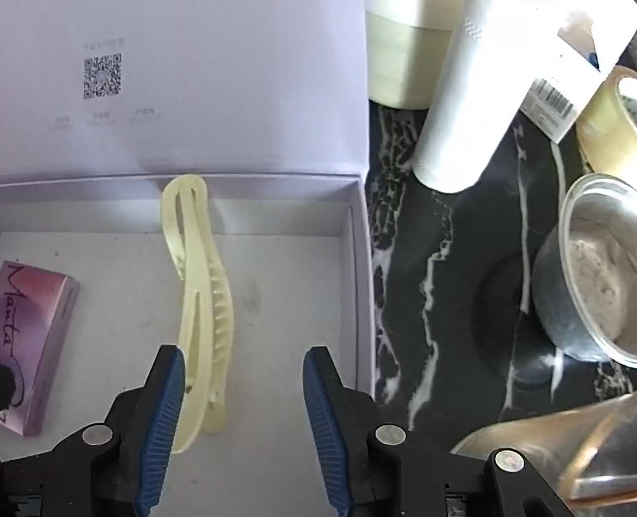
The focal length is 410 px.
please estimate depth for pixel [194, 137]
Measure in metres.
0.154 metres
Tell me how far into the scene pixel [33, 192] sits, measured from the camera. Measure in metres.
0.163 metres
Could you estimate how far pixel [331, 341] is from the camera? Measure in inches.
7.6 inches
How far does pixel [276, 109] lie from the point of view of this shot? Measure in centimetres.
15.3 centimetres
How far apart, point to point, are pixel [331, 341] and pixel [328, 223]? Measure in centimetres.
5.7 centimetres
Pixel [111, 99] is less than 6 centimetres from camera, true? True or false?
false
